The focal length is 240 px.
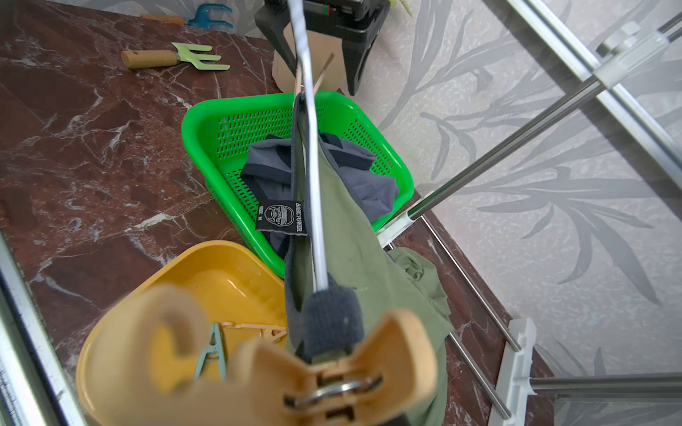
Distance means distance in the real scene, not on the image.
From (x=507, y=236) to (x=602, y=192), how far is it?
7.36 inches

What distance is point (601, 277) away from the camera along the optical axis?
52.0cm

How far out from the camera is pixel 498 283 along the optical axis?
2.158 feet

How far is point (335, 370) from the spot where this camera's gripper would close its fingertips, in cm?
2.2

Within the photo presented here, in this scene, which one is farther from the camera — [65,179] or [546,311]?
[546,311]

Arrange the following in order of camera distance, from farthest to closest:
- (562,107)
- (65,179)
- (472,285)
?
1. (472,285)
2. (562,107)
3. (65,179)

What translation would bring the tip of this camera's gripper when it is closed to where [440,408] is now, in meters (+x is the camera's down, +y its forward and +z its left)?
(0.207, 0.245, -0.152)

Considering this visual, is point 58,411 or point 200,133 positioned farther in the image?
point 200,133

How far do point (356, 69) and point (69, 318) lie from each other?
1.152ft

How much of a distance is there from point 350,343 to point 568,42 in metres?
0.627

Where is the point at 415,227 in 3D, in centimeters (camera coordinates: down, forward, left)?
(3.0, 59.7, -20.6)

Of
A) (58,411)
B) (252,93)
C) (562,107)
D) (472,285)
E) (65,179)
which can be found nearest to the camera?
(58,411)

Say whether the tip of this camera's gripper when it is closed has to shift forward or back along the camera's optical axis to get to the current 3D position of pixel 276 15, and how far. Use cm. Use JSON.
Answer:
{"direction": "forward", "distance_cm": 12.1}

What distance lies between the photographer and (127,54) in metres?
0.370

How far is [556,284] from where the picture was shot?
1.891 feet

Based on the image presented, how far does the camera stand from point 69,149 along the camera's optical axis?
29.2 centimetres

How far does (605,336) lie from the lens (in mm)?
548

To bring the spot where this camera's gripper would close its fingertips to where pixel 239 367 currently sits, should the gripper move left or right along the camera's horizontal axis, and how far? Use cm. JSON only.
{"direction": "left", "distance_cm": 2.3}

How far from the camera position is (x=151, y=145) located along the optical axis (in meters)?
0.347

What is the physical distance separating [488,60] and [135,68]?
26.74 inches

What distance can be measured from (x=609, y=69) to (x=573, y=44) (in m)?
0.225

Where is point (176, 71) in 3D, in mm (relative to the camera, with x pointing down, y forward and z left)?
(-244, 435, 286)

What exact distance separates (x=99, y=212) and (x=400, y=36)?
0.698m

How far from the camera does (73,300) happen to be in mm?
233

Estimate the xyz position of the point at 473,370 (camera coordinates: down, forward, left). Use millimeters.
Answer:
(258, 425, -250)

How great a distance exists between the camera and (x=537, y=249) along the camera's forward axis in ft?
1.896

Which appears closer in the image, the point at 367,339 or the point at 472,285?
the point at 367,339
